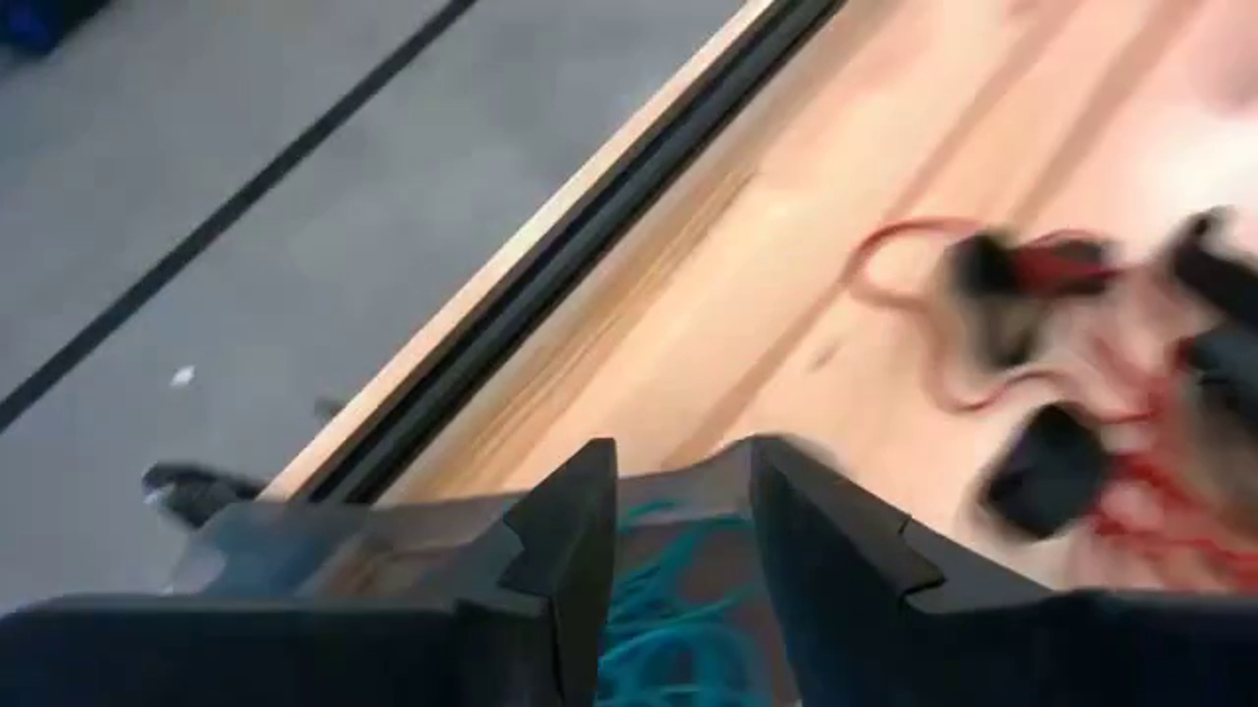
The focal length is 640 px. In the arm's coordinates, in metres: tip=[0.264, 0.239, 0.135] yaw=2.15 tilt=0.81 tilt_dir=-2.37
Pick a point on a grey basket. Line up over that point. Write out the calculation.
Grey basket: at (669, 590)
Going straight down, the gripper lands at: (737, 569)
Gap right in the picture ~ -0.025 m
Gap up in the picture ~ -0.007 m
Picture right, in the arm's axes = (cos(yaw), sin(yaw)) = (cos(2.15), sin(2.15)) = (-0.547, 0.837)
Picture up, in the arm's axes = (-sin(yaw), cos(yaw)) = (-0.837, -0.547)
Move = gap right * picture right + gap up * picture up = -0.025 * (-0.547, 0.837) + (-0.007) * (-0.837, -0.547) = (0.020, -0.017) m
Target = tip + move = (0.264, 0.239) + (0.020, -0.017) = (0.284, 0.222) m
Length of the move = sqrt(0.020**2 + (-0.017)**2) = 0.026 m
Already lined up (within 0.02 m)? 0.026 >= 0.02, so no
